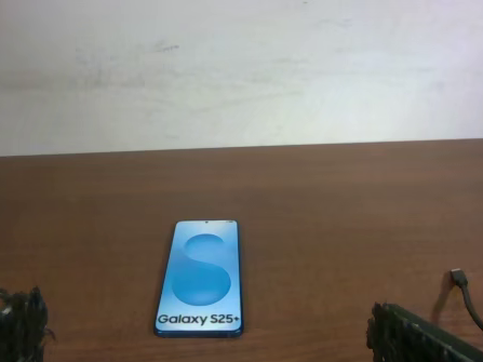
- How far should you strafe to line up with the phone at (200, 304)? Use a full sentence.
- The sideways correction needed to align the end effector with the phone at (200, 304) is 0.5 in left.
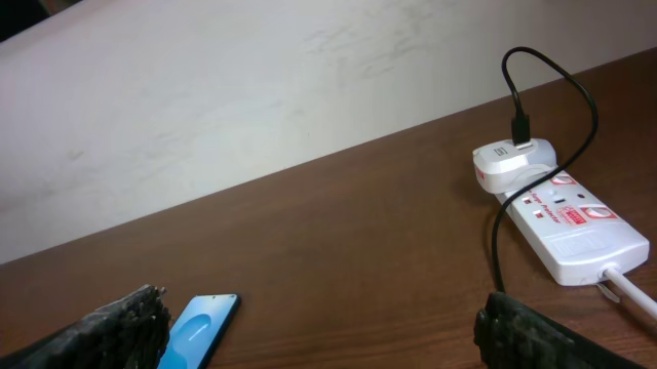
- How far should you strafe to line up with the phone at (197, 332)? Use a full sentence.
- The sideways correction needed to align the end effector with the phone at (197, 332) is 5.3 in left.
